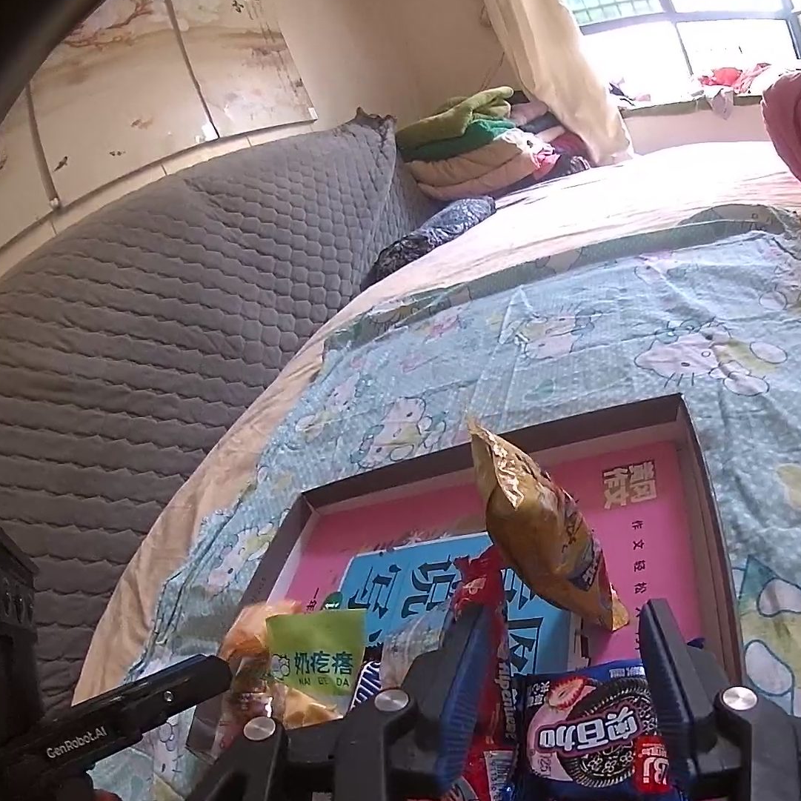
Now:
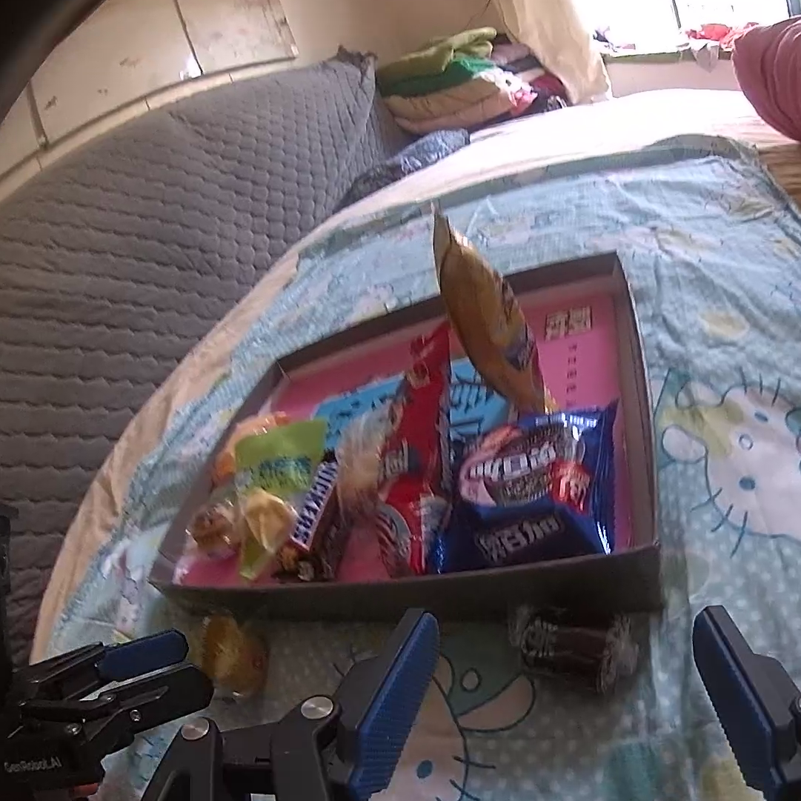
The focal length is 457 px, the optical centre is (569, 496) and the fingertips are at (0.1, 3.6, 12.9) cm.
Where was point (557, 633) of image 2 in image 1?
out of view
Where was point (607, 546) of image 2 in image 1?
out of view
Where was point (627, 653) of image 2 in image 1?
out of view
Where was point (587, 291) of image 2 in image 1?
[648, 440]
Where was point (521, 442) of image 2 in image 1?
[595, 702]
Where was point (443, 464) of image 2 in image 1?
[506, 715]
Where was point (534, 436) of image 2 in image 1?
[610, 696]
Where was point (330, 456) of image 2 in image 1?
[372, 656]
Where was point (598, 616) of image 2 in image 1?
out of view
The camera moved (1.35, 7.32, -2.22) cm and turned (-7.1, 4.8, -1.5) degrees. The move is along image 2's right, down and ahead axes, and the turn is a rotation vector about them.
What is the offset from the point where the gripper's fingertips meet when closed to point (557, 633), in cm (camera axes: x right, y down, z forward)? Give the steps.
In image 1: out of view, so can't triangulate
Estimated depth: about 13.5 cm
Right of the camera: about -0.3 cm
Down from the camera: about 4.2 cm
From the fingertips = (right, down, depth) - fingertips = (-0.3, 4.2, 13.5) - (0.1, 3.6, 12.9) = (-0.4, 0.6, 0.6) cm
Between the fingers? yes
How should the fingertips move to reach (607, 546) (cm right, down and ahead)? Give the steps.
In image 1: out of view, so can't triangulate
Estimated depth: about 15.2 cm
Right of the camera = (x - centre x) * depth / focal length = (607 - 569) * 15.2 / 457 = 1.3 cm
Down from the camera = (y - centre y) * depth / focal length = (546 - 496) * 15.2 / 457 = 1.7 cm
From the fingertips = (right, down, depth) - fingertips = (1.3, 1.7, 15.2) - (0.1, 3.6, 12.9) = (1.2, -1.9, 2.3) cm
Between the fingers? no
